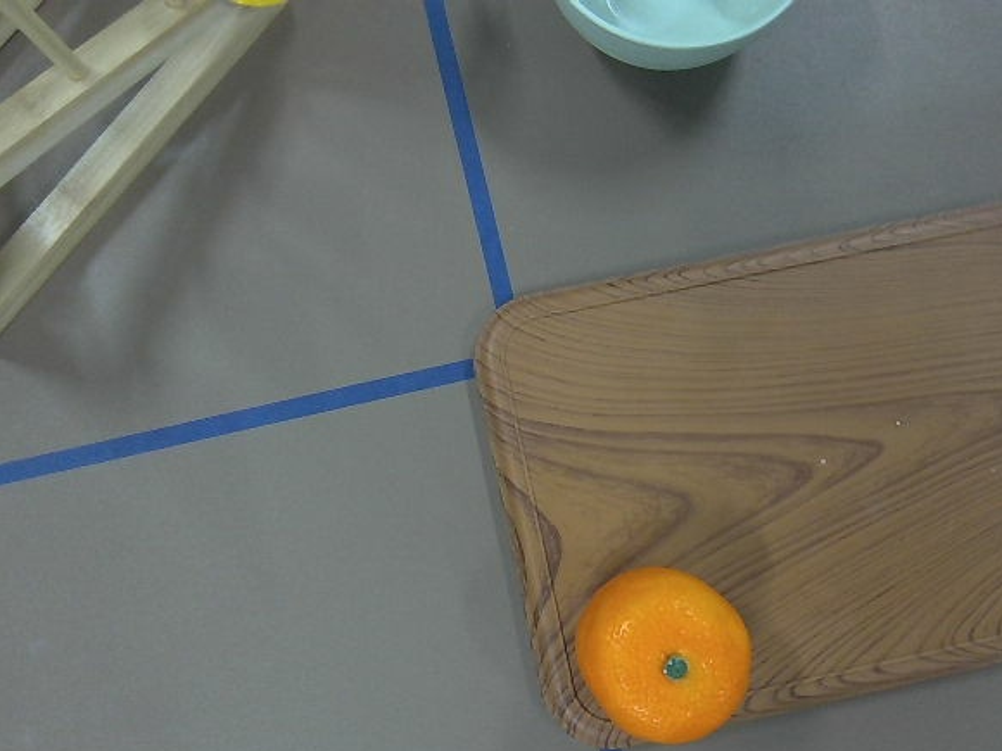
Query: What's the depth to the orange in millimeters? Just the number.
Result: 325
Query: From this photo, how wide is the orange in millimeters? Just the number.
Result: 68
